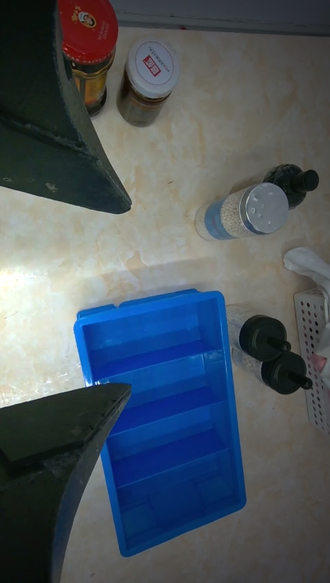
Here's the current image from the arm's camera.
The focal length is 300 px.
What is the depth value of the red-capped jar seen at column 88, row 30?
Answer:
About 27 cm.
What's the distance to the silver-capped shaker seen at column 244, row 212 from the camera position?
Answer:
About 33 cm.
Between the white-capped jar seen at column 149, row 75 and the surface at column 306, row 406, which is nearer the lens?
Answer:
The white-capped jar seen at column 149, row 75.
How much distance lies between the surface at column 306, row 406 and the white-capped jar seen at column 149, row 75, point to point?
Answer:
About 60 cm.
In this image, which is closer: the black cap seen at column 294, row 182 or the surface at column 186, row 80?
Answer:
The black cap seen at column 294, row 182.
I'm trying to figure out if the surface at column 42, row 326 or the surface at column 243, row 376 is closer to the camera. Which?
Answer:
The surface at column 42, row 326.
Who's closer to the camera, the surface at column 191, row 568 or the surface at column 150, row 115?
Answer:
The surface at column 150, row 115.
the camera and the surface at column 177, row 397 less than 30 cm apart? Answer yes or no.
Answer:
No.
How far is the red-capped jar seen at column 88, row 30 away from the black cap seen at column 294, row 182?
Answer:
About 27 cm.
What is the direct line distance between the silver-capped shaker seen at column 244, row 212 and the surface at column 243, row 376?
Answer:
About 31 cm.
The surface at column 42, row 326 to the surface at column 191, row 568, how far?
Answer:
About 53 cm.
